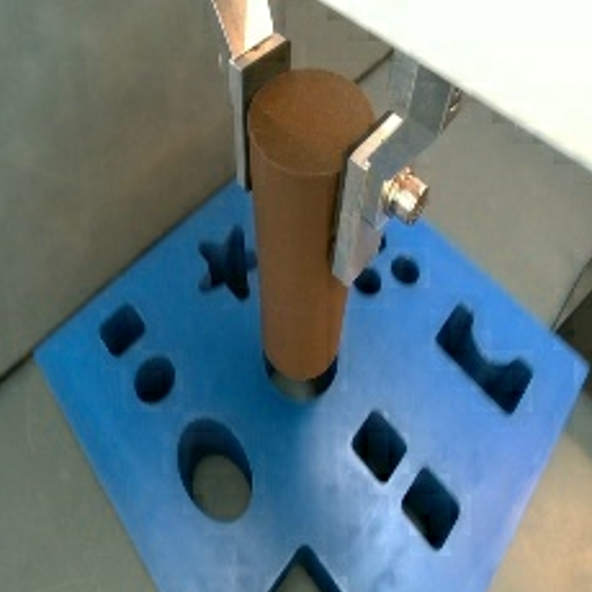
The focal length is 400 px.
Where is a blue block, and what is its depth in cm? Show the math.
Pixel: (400, 487)
Edges: (150, 571), (487, 280)
Apparent size = sqrt((487 - 150)^2 + (571 - 280)^2) = 445 px
True size: about 23.3 cm
Depth = focal length * true size / apparent size = 400 * 23.3 / 445 = 20.9 cm
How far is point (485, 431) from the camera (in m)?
0.218
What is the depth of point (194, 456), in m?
0.242
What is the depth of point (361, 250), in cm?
13.3
